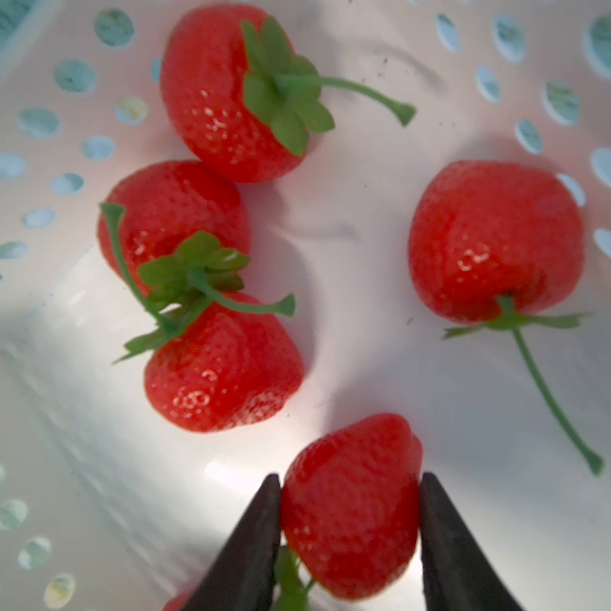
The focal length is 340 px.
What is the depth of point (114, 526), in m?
0.136
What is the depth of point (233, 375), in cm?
9.1
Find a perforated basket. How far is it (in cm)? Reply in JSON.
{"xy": [20, 491], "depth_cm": 13.0}
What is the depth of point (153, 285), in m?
0.085
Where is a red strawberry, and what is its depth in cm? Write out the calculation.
Position in the image: (175, 198)
Edges: (119, 239), (238, 194)
Size in pixels = sqrt((238 - 119)**2 + (239 - 194)**2) = 127 px
True size ~ 3.3 cm
Depth = focal length * true size / size in pixels = 340 * 3.3 / 127 = 8.8 cm
